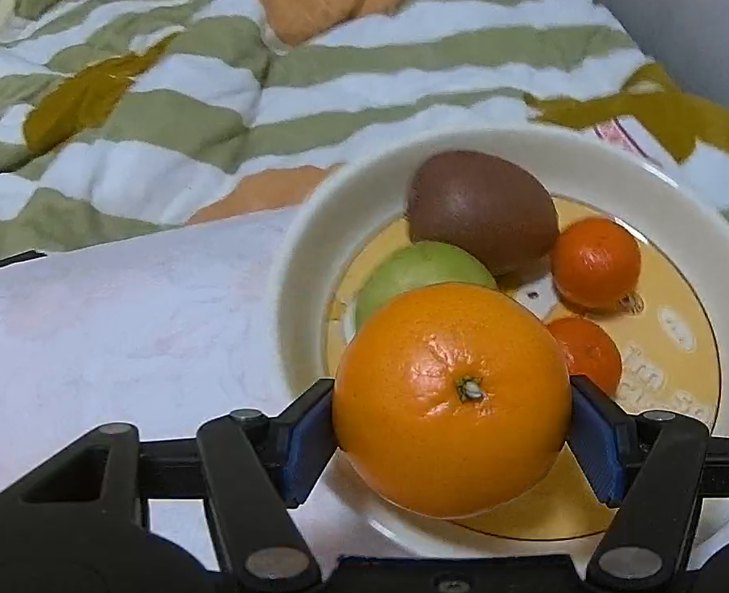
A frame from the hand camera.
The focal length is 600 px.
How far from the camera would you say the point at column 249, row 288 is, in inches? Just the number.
9.9

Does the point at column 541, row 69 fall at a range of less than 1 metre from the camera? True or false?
true

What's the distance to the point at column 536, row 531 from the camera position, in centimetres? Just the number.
18.2

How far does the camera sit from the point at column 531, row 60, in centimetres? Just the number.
65.0

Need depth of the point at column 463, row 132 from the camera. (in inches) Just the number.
10.2

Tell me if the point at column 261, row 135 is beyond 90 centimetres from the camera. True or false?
false

